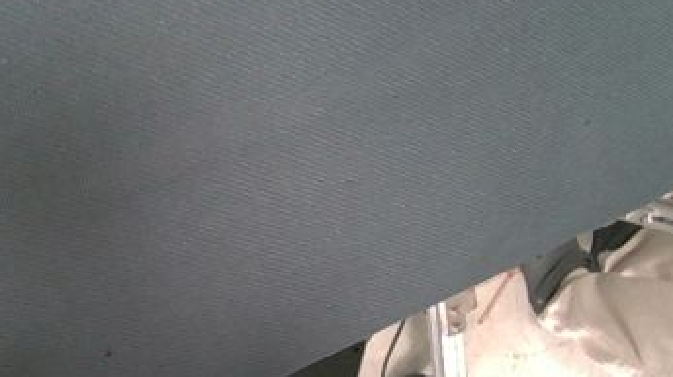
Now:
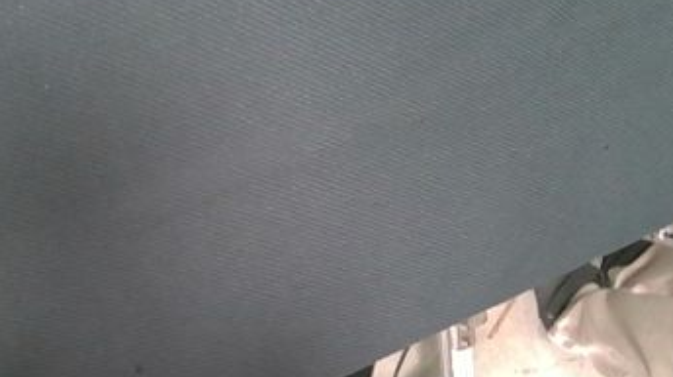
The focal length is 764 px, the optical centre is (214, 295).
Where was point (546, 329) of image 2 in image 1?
[536, 313]
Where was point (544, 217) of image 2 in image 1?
[524, 195]
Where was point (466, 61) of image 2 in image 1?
[441, 33]
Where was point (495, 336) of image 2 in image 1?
[486, 322]
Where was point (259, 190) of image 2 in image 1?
[228, 167]
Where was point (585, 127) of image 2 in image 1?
[565, 102]
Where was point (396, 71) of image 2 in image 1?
[368, 44]
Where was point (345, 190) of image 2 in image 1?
[318, 167]
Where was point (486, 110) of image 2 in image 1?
[462, 84]
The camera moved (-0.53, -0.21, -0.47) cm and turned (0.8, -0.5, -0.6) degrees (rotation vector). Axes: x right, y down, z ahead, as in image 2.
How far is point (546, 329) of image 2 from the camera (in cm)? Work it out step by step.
In image 1: (536, 313)
Lens distortion: small
Without the rotation = (536, 313) rotated by (-0.8, 0.5, 0.6) degrees = (544, 327)
Shift in x = 544 - 546 = -2 px, too small to triangulate
Depth by eye ~ 138.7 cm
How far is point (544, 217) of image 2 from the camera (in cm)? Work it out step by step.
In image 1: (524, 195)
Lens distortion: small
Without the rotation = (524, 195) rotated by (-0.8, 0.5, 0.6) degrees = (532, 209)
Shift in x = 532 - 544 = -12 px
Pixels from centre = 532 - 214 = 318 px
Depth = (focal length * move right - pixels from centre * move ahead) / shift = (764 * (-0.53) - 318 * (-0.47)) / (-12) = (-404.92 - (-149.46)) / (-12) = -255.46 / (-12) = 21.3 cm
